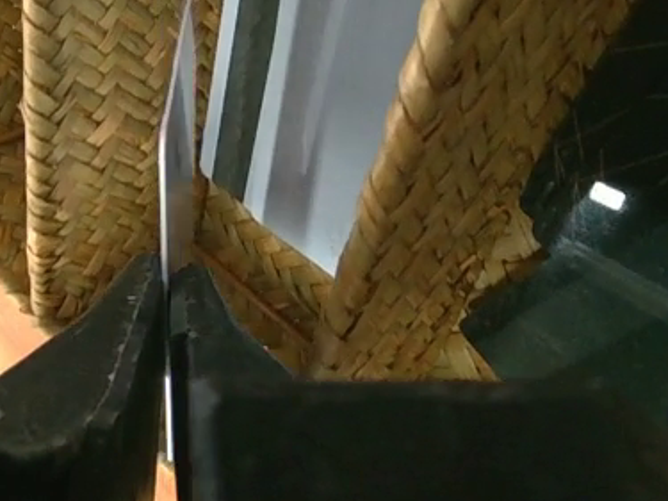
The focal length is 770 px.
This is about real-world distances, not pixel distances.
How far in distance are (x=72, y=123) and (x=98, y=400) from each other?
4.05 inches

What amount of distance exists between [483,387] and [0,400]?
0.182ft

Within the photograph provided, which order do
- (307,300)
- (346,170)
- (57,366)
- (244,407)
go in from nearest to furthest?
(244,407)
(57,366)
(346,170)
(307,300)

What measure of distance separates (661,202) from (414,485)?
119mm

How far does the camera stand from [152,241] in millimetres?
221

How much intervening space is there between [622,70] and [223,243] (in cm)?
12.7

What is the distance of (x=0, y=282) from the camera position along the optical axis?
8.19 inches

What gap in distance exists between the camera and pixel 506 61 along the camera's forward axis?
0.353ft

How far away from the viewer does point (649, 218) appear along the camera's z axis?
0.465 feet

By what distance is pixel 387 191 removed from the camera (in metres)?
0.10

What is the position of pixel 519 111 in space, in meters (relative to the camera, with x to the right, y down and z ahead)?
(0.028, -0.022, 0.125)

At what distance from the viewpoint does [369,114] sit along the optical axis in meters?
0.17

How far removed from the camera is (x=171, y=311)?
0.12 meters

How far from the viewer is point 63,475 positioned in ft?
0.21

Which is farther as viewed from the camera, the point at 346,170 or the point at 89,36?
the point at 346,170

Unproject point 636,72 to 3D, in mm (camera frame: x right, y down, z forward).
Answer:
(49, -29, 132)

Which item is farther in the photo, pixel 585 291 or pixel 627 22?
pixel 585 291

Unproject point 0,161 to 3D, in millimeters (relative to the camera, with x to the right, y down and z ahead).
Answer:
(-113, -30, 244)

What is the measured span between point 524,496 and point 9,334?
16.75 inches

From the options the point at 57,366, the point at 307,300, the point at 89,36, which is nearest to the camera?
the point at 57,366

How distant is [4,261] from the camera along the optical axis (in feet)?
0.70
